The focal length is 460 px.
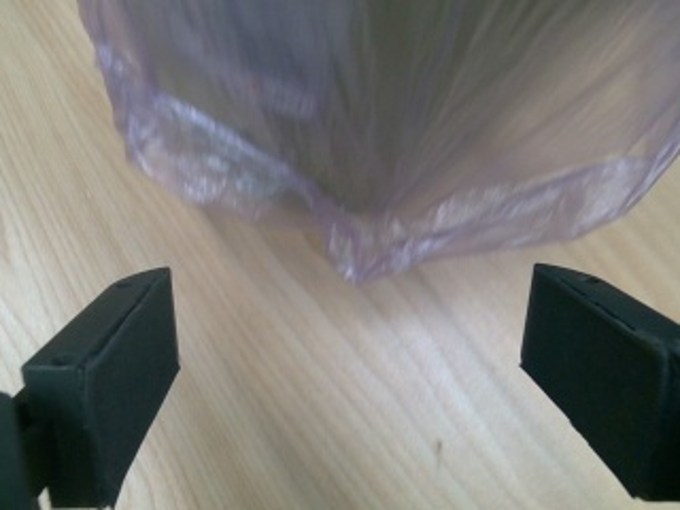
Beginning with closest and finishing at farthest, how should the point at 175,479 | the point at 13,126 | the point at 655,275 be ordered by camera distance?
the point at 175,479
the point at 13,126
the point at 655,275

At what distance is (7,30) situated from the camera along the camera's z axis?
0.202m

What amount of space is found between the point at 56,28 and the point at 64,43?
1.0cm

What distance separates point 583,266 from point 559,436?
3.23 inches

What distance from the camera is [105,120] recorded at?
19.7 centimetres

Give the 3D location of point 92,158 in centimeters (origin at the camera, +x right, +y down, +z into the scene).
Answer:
(-10.6, -4.1, 19.0)

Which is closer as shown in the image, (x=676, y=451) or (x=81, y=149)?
(x=676, y=451)

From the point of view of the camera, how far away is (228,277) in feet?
0.616

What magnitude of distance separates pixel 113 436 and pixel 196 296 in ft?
0.391

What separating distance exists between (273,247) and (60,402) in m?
0.139

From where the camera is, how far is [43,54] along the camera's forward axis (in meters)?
0.201

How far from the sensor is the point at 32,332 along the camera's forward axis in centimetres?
16.2

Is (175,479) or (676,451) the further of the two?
(175,479)

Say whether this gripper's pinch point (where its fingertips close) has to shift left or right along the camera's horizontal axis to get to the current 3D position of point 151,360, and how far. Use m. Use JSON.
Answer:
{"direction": "left", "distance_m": 0.035}

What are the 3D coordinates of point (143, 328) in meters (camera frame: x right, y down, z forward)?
(-0.034, 0.013, 0.078)

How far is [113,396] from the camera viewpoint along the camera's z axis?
0.218 feet

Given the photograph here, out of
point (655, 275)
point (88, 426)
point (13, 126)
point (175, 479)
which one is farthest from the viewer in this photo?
point (655, 275)

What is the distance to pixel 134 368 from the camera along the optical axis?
74mm

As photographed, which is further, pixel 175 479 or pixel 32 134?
pixel 32 134

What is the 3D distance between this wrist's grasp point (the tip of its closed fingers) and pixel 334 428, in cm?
8.9

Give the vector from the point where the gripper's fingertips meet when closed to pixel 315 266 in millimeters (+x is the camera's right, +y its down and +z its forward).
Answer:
(-12, -2, 86)

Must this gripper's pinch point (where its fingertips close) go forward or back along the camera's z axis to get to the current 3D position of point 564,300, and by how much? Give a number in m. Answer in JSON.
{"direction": "back", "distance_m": 0.027}

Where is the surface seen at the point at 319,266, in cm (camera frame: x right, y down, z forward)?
(-0.9, 0.5, 19.9)

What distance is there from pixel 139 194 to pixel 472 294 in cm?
15.2

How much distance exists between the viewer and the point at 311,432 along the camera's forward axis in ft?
0.575

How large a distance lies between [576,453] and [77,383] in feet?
0.662

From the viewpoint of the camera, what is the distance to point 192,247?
0.188 metres
